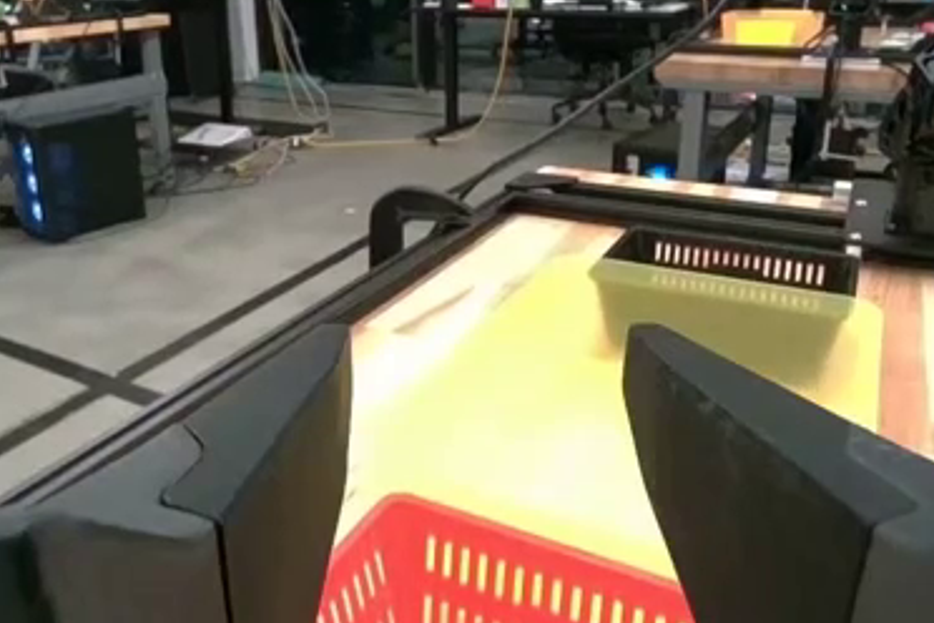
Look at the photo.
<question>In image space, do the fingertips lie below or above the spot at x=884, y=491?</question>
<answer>above</answer>
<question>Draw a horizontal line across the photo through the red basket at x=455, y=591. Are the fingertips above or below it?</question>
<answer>above</answer>
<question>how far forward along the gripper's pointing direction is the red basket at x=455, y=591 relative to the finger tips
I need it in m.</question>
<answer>0.129 meters</answer>
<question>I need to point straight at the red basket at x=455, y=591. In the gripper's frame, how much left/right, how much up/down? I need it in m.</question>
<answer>0.002 meters to the right, 0.166 meters down</answer>
